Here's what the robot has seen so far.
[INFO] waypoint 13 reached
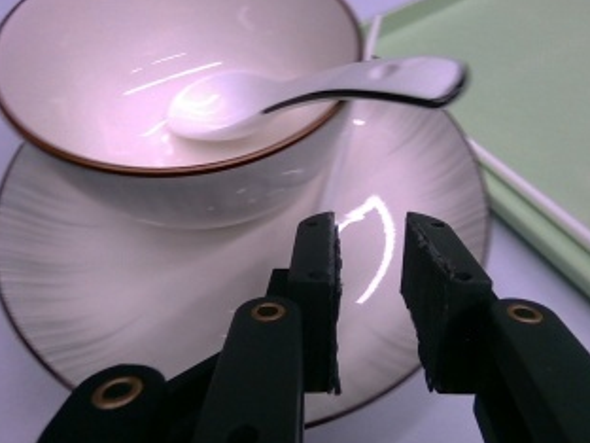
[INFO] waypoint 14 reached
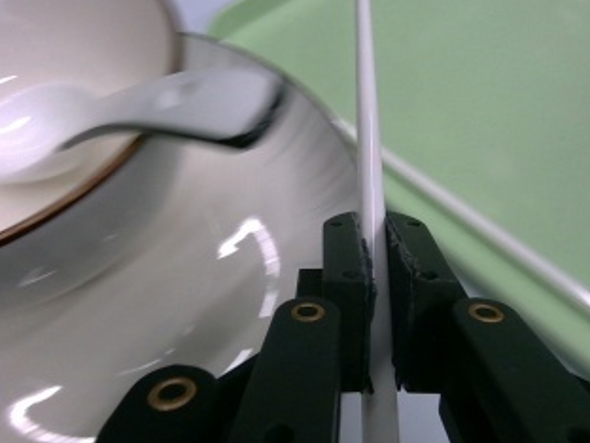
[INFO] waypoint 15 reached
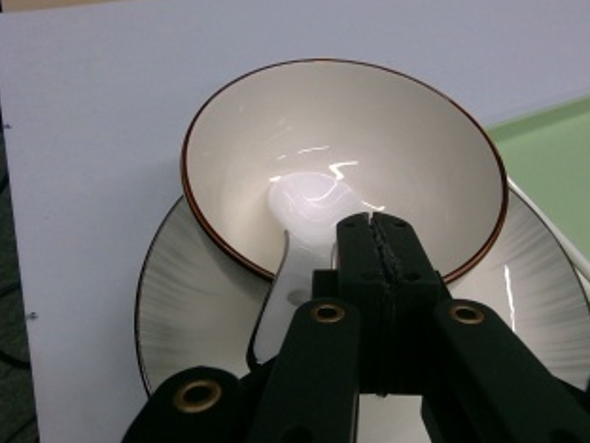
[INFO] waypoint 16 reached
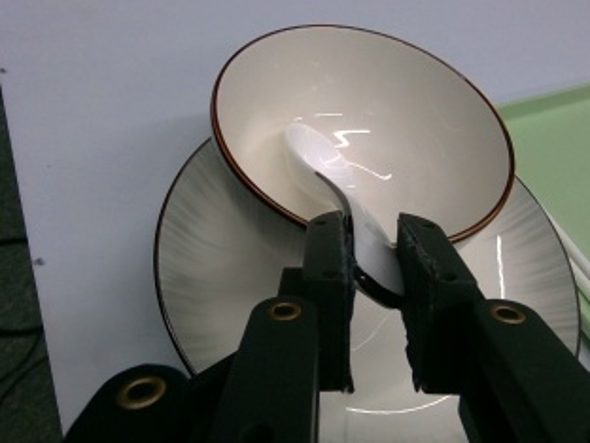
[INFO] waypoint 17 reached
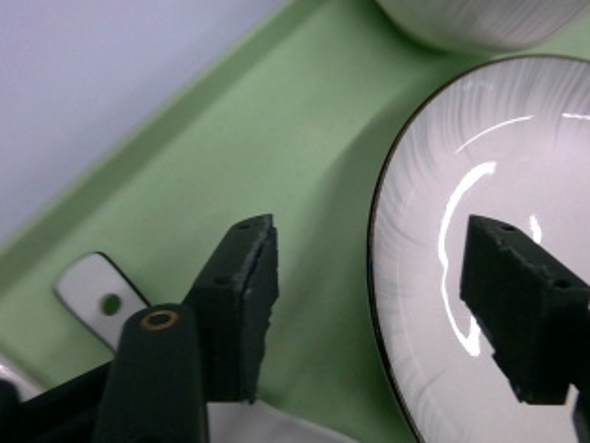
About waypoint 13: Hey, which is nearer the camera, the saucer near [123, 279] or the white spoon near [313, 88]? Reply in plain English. That would be the white spoon.
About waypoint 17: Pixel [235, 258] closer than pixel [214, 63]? Yes
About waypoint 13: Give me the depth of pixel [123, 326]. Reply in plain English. I'd estimate 0.151 m.
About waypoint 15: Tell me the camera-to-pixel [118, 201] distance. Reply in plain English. 0.223 m.
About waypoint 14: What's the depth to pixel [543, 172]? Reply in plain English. Roughly 0.185 m.
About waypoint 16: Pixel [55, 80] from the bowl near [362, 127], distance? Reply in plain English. About 0.177 m, straight-line.
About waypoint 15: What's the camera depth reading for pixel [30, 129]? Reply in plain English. Around 0.251 m.
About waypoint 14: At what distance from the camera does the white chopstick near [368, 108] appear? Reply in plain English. 0.128 m.
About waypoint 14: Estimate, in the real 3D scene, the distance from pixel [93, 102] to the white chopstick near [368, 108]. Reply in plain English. About 0.092 m.
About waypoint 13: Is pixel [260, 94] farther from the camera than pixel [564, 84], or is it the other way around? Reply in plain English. That's pixel [564, 84].
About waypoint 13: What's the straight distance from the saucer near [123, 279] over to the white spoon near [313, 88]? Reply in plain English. It's about 0.101 m.
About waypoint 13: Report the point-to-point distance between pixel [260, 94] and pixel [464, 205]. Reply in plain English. Around 0.097 m, point to point.
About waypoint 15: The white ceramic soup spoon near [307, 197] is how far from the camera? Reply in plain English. Close to 0.187 m.
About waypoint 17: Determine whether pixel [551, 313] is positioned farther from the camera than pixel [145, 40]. No
